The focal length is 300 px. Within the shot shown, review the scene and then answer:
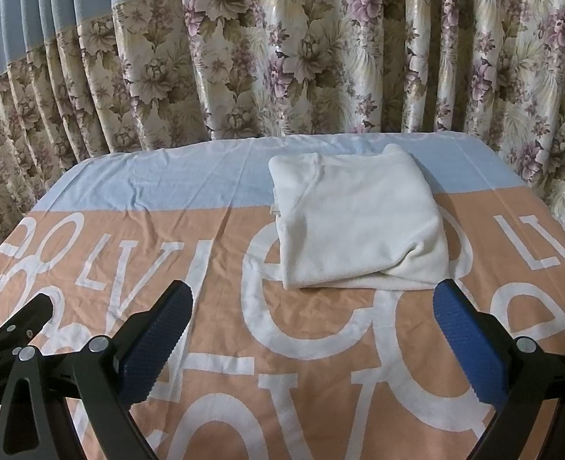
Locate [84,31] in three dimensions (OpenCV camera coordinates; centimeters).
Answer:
(-61.2, -55.7, 58.1)

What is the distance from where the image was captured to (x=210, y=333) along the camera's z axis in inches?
10.98

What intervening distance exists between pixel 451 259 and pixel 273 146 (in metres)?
0.408

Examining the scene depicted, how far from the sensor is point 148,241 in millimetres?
400

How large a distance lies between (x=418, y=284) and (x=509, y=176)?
1.081ft

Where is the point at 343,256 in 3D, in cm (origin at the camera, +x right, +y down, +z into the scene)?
(6.1, 2.8, 29.7)

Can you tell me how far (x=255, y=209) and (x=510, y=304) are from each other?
0.357 m

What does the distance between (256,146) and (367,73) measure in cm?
32.7

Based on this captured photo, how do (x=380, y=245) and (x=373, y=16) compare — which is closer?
(x=380, y=245)

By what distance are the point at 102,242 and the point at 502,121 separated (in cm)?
100.9

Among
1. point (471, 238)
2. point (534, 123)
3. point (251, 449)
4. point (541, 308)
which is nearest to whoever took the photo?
point (251, 449)

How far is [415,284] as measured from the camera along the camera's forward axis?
11.30 inches

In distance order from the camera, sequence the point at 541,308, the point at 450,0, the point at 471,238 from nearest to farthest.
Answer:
the point at 541,308 → the point at 471,238 → the point at 450,0

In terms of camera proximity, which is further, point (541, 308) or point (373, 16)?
point (373, 16)

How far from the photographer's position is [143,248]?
392 mm

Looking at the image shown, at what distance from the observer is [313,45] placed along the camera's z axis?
65.5 cm

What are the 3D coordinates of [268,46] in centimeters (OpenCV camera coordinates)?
(-4.3, -43.8, 61.4)

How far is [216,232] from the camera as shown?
39.9 centimetres

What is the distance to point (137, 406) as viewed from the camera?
0.714 ft

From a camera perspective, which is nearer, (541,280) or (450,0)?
(541,280)

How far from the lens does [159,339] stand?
0.080 metres

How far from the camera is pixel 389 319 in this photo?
26.7 cm

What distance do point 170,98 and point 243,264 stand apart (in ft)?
2.216
